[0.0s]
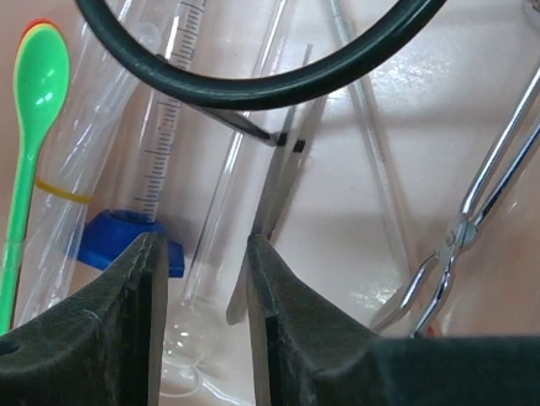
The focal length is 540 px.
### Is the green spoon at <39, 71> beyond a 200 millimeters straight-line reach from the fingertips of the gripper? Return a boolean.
False

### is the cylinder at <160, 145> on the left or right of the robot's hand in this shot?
Left

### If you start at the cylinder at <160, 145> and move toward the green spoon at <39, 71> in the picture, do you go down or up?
Up

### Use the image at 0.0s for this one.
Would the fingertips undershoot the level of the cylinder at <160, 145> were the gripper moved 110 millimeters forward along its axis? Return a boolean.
False

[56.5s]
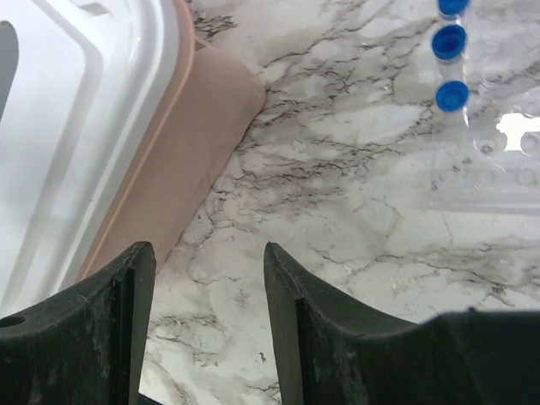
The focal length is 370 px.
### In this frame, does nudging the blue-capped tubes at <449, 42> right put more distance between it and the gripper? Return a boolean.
True

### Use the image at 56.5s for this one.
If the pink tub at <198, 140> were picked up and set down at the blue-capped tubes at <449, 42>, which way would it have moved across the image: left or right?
Right

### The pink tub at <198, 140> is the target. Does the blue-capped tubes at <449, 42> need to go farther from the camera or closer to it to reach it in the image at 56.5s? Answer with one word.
Farther

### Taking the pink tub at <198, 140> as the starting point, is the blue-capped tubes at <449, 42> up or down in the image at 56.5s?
Up

